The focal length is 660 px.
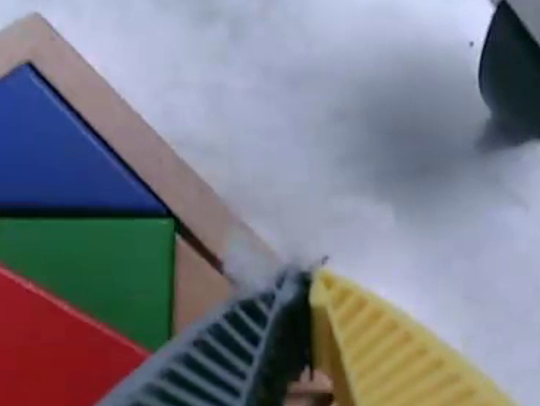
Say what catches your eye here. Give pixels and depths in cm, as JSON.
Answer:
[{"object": "blue triangle", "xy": [16, 144], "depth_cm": 14.8}, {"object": "green square", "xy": [98, 266], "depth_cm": 14.1}]

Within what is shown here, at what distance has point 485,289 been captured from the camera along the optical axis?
6.14 inches

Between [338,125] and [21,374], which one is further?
[338,125]

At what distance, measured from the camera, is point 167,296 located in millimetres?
141

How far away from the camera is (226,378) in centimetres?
9.8

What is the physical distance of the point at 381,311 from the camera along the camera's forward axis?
4.46 inches

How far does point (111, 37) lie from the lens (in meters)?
0.167

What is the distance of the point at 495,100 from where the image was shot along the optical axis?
0.138m

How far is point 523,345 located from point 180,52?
110mm

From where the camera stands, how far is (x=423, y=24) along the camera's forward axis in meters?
0.176

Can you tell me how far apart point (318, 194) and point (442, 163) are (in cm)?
3.4

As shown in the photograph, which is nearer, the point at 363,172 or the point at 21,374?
the point at 21,374

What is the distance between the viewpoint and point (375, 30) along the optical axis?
6.86 inches

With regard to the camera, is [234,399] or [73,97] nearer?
[234,399]

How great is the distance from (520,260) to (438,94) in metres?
0.048

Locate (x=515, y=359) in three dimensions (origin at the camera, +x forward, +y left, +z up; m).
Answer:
(0.152, -0.057, -0.037)

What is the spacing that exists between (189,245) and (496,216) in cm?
7.6

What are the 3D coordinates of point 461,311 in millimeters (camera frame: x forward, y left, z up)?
(154, -45, -26)
